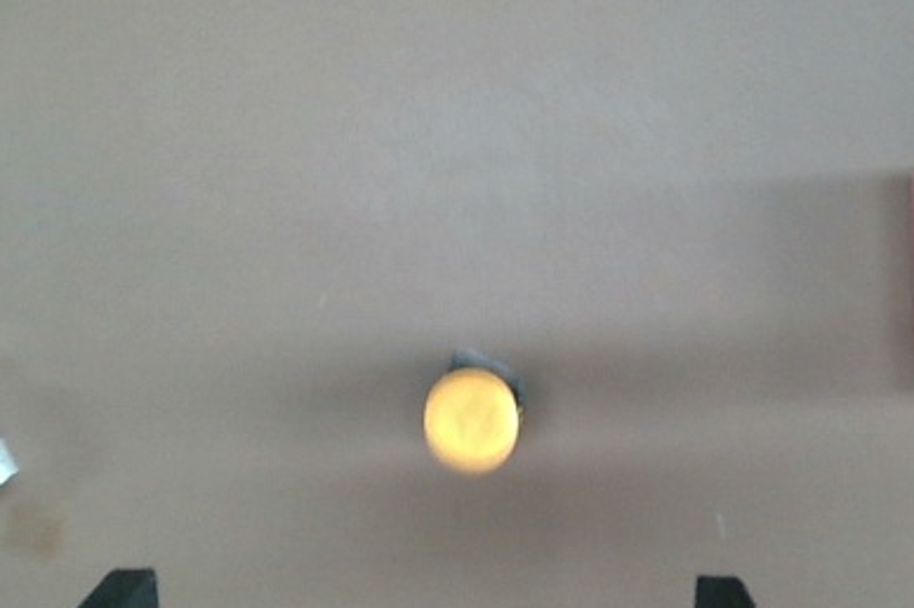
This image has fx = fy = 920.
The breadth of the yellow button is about 4.0 centimetres.
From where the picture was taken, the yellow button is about 37.5 centimetres away.
